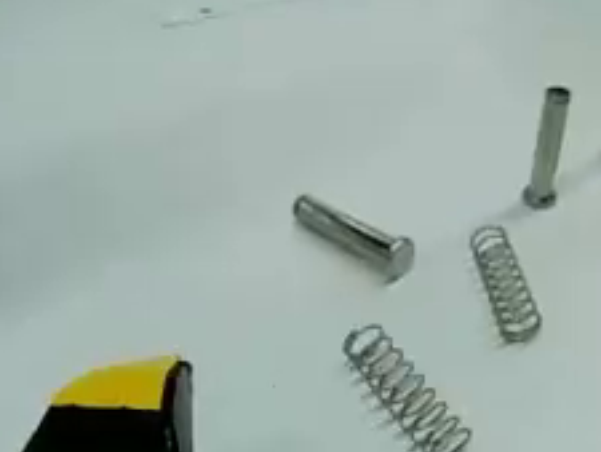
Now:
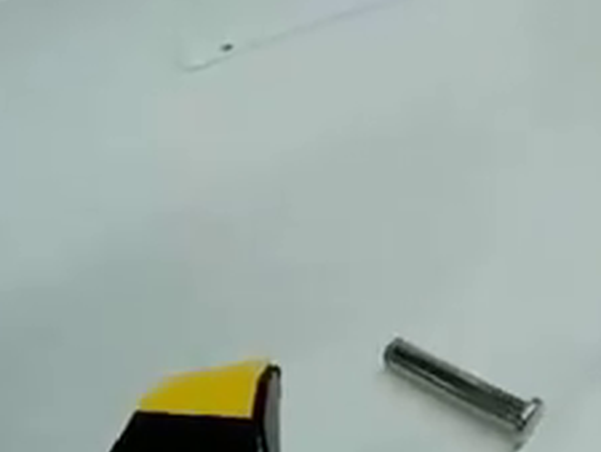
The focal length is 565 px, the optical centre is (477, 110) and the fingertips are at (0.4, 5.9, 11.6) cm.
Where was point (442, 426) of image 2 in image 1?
[332, 262]
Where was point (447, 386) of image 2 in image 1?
[340, 229]
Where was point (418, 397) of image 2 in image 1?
[317, 241]
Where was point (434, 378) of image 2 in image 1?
[330, 223]
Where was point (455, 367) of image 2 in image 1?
[347, 216]
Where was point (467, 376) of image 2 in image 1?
[356, 223]
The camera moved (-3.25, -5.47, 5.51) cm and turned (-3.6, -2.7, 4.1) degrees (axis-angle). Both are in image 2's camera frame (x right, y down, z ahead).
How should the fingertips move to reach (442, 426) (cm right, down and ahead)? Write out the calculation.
Same point in image 1: (332, 262)
Lens distortion: too large to triangulate
Estimated depth ≈ 16.9 cm
Right of the camera ≈ -1.2 cm
Down from the camera ≈ 10.7 cm
Offset = (right, down, depth) − fingertips = (-1.2, 10.7, 16.9) − (0.4, 5.9, 11.6) = (-1.6, 4.8, 5.3) cm
Between the fingers? no
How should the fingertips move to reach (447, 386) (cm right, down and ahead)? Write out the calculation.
Same point in image 1: (340, 229)
Lens distortion: too large to triangulate
Estimated depth ≈ 17.6 cm
Right of the camera ≈ -1.0 cm
Down from the camera ≈ 9.4 cm
Offset = (right, down, depth) − fingertips = (-1.0, 9.4, 17.6) − (0.4, 5.9, 11.6) = (-1.4, 3.5, 6.0) cm
Between the fingers? no
